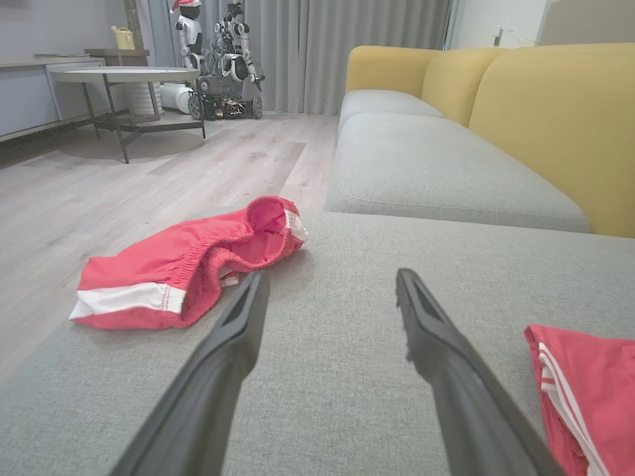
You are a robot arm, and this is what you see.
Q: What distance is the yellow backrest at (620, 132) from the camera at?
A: 0.64 meters
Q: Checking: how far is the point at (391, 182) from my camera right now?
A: 0.71 meters
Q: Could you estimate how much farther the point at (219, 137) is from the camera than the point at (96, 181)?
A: 0.88 meters
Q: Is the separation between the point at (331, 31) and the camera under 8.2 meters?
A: yes
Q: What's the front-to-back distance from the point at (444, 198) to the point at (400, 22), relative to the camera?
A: 2.61 meters
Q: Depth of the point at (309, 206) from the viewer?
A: 1.46 meters
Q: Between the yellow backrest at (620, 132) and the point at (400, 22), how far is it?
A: 3.29 meters
